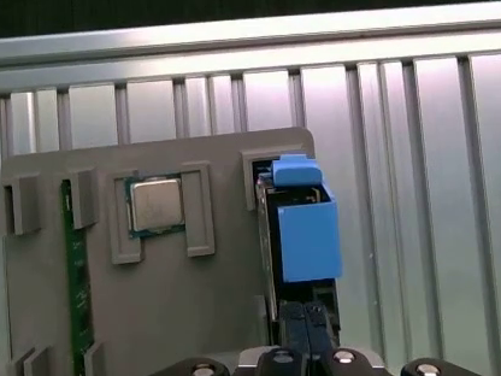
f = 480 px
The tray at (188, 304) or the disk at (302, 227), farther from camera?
The tray.
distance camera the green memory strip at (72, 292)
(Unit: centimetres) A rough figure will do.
28 centimetres.
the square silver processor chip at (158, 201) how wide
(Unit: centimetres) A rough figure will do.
3 centimetres.
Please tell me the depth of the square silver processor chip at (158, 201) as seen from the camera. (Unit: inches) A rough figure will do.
12 inches.
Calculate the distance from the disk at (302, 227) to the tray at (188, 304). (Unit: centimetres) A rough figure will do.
18 centimetres.
